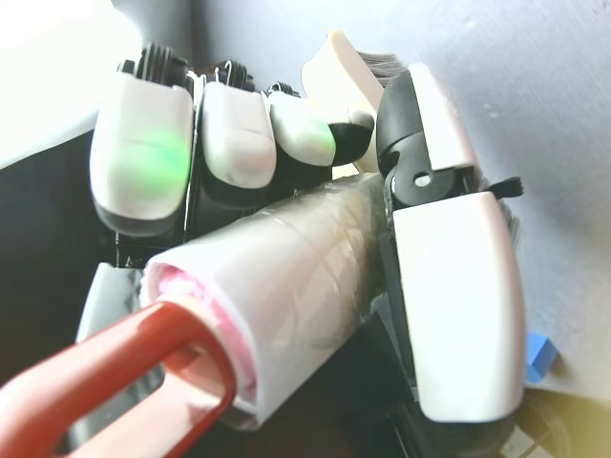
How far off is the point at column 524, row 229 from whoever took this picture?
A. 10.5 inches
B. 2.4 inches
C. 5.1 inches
A
